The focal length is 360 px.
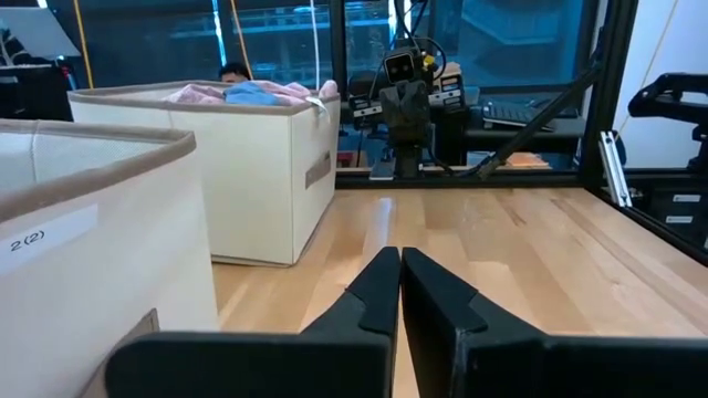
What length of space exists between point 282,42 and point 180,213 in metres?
3.461

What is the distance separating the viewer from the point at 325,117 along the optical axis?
22.21 inches

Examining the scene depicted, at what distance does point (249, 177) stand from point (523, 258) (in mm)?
376

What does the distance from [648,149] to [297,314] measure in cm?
92.7

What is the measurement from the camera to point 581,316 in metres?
0.368

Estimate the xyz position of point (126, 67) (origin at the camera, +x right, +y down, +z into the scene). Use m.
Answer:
(-2.166, -1.277, 3.334)

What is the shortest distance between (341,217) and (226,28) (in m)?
3.279

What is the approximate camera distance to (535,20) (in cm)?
307.8

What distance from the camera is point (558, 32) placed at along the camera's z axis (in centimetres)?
310.9

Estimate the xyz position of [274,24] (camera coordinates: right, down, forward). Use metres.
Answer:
(-0.750, -1.633, 3.251)

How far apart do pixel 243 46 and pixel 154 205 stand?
3500mm

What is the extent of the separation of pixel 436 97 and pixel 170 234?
1.545 feet

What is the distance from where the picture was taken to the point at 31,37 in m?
3.354

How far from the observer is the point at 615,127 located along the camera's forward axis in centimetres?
70.3

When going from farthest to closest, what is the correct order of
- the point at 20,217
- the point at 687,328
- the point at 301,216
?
the point at 301,216
the point at 687,328
the point at 20,217

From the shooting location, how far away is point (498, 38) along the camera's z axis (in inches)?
123.53

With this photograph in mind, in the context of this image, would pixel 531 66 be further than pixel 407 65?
Yes

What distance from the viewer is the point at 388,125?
0.570m

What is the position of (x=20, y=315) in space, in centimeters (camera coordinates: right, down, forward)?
(-12.5, 4.2, 13.2)

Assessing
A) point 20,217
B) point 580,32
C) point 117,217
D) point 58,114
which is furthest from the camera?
point 580,32

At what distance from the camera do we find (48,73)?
2374mm

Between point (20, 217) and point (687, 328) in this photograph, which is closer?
point (20, 217)
